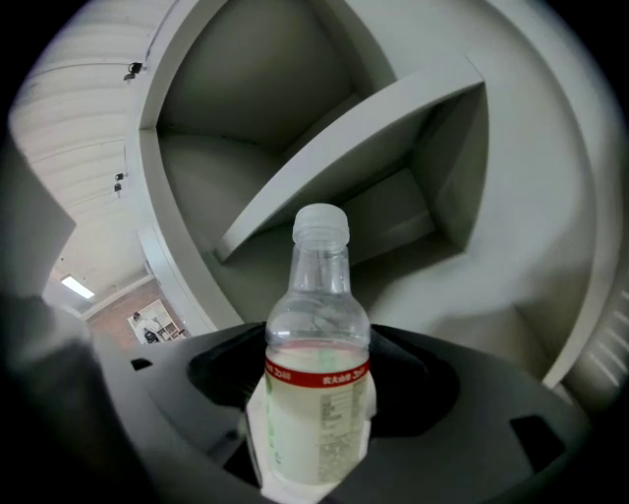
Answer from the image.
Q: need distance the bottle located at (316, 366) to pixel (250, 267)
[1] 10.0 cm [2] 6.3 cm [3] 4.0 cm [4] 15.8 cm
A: [4] 15.8 cm
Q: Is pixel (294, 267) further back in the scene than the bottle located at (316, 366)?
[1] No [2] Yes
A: [2] Yes
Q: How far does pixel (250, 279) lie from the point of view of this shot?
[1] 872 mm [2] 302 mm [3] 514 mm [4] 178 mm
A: [4] 178 mm
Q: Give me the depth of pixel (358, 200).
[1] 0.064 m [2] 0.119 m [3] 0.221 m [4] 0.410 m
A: [4] 0.410 m
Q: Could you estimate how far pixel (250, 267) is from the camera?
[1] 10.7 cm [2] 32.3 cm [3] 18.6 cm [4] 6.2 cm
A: [3] 18.6 cm
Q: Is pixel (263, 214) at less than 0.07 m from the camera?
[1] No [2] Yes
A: [1] No
